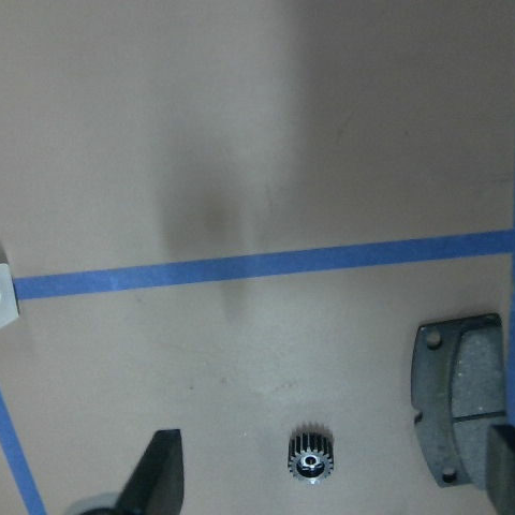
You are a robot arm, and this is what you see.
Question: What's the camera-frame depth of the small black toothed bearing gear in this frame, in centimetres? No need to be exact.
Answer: 23 cm

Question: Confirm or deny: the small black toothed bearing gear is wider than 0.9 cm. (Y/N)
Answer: Y

